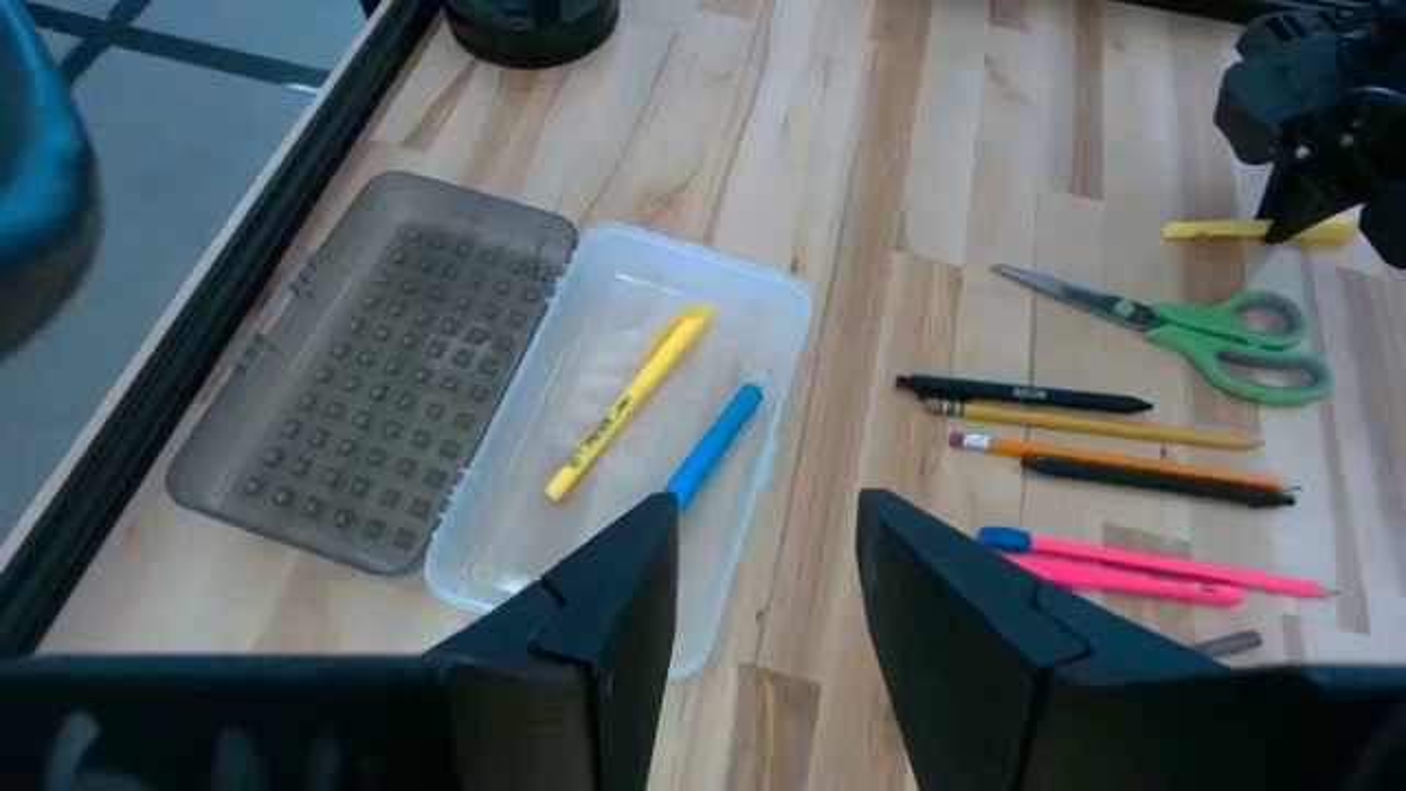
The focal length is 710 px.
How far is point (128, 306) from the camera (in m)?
1.376
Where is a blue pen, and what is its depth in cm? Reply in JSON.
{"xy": [715, 447], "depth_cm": 36.9}
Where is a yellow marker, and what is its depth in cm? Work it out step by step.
Pixel: (627, 403)
Edge pixels: (548, 495), (702, 307)
Apparent span = √((702 − 548)² + (495 − 307)²) = 243 px
Physical span ≈ 13.6 cm
Depth = focal length × physical span ÷ apparent span = 710 × 13.6 ÷ 243 = 39.7 cm
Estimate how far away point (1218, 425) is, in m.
0.402
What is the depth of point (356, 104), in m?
0.469
